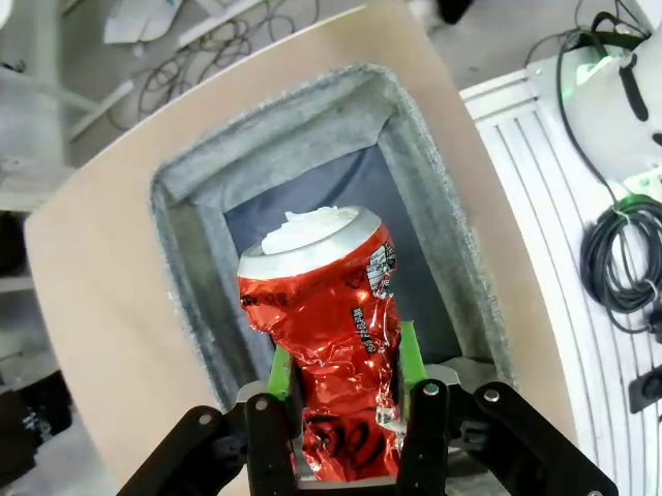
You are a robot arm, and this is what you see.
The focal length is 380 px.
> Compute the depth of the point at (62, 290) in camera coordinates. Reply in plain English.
Relative to the camera, the point at (62, 290) sits at a depth of 0.417 metres.
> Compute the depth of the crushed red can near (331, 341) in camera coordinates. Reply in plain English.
Relative to the camera, the crushed red can near (331, 341) sits at a depth of 0.124 metres.
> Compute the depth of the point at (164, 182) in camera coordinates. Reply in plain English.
Relative to the camera, the point at (164, 182) sits at a depth of 0.300 metres.
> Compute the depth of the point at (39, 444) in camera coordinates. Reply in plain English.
Relative to the camera, the point at (39, 444) sits at a depth of 0.963 metres.
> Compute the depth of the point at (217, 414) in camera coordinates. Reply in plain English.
Relative to the camera, the point at (217, 414) sits at a depth of 0.106 metres.
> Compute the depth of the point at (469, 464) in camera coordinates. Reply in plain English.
Relative to the camera, the point at (469, 464) sits at a depth of 0.278 metres.
